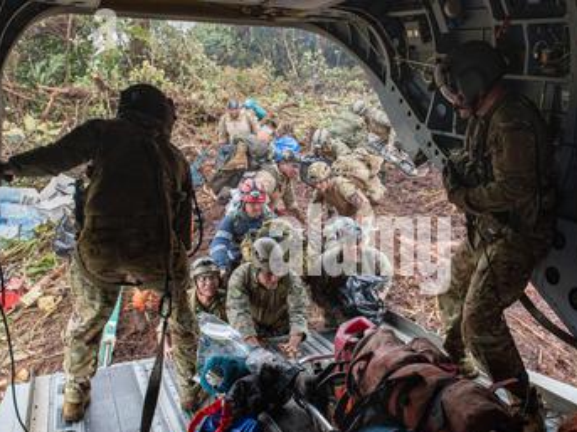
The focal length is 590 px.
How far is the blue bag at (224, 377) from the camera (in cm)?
338.5
